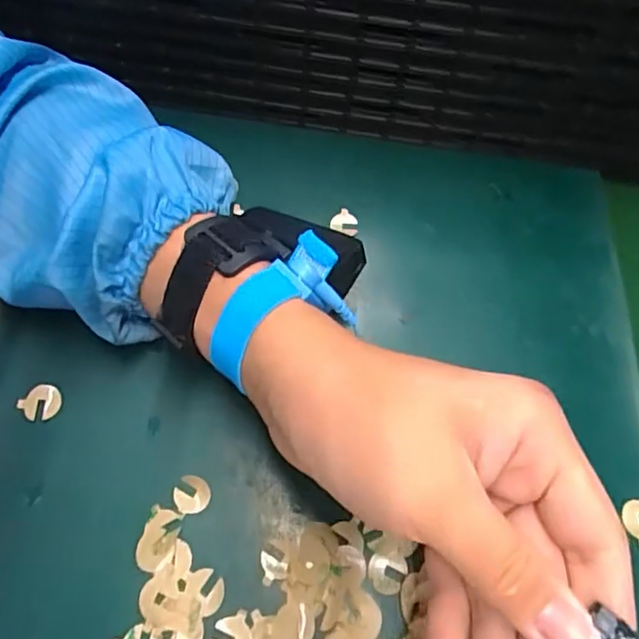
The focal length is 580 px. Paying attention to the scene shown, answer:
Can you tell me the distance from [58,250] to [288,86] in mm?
185

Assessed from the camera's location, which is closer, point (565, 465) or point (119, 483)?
point (565, 465)

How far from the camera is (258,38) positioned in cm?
32.0

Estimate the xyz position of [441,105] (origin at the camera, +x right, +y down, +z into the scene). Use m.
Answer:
(0.079, -0.140, 0.351)

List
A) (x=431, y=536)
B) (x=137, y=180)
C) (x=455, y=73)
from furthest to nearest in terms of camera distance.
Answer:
(x=455, y=73)
(x=137, y=180)
(x=431, y=536)

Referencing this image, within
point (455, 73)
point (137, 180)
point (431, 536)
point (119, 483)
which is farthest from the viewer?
point (455, 73)

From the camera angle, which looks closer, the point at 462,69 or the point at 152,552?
the point at 152,552

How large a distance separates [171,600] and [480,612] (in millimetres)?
134

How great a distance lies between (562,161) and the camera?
380mm

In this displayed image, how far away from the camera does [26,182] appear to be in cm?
28.1

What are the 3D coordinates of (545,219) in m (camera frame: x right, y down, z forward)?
(0.143, -0.066, 0.357)

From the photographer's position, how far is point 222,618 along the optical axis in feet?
0.912

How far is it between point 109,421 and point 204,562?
0.265 ft

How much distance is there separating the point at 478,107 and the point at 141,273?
0.230 m

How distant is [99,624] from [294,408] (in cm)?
14.0

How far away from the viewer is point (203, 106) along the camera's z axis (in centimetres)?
37.7

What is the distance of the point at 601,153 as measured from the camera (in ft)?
1.200

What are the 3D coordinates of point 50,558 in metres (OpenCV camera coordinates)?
(-0.121, 0.103, 0.284)

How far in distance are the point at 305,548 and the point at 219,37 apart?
0.922 feet

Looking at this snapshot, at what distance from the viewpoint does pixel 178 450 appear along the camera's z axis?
0.986 feet

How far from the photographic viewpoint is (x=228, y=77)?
1.160 feet

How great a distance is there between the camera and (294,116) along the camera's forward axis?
37.7cm

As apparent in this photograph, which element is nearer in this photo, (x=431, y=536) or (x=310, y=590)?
(x=431, y=536)
